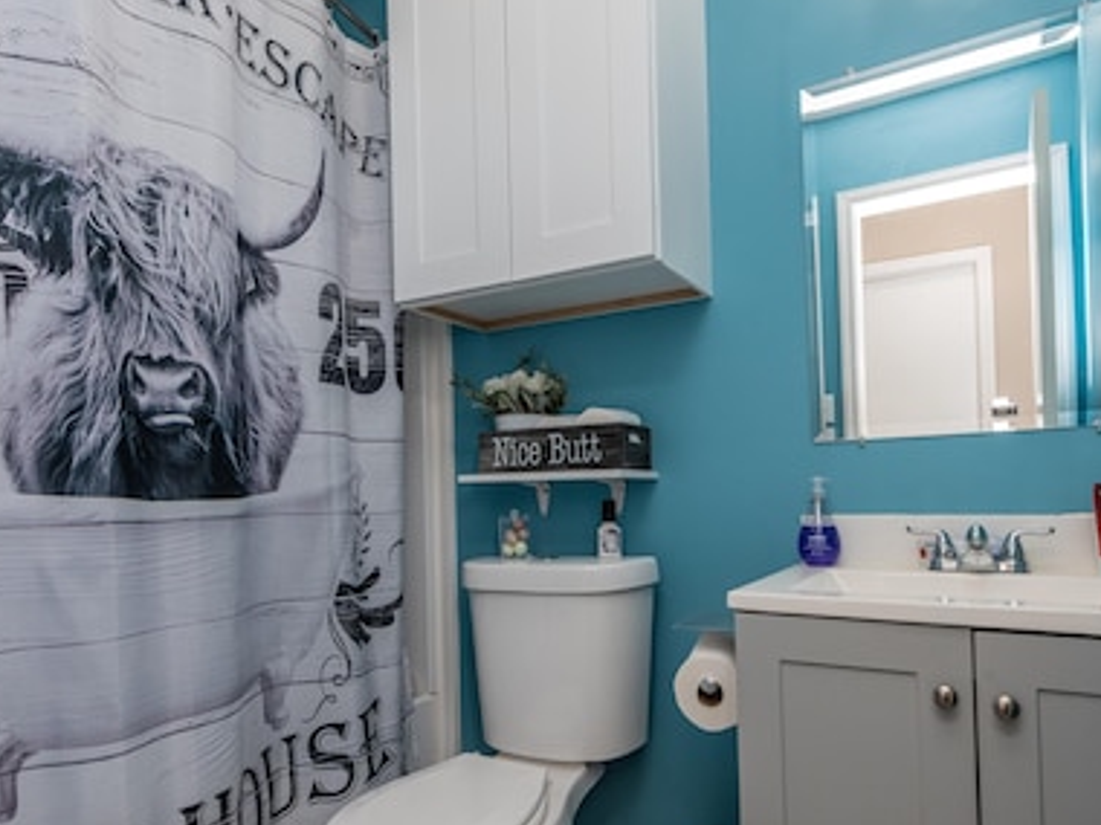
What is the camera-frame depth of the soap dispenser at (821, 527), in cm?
133.7
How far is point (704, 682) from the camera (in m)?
1.223
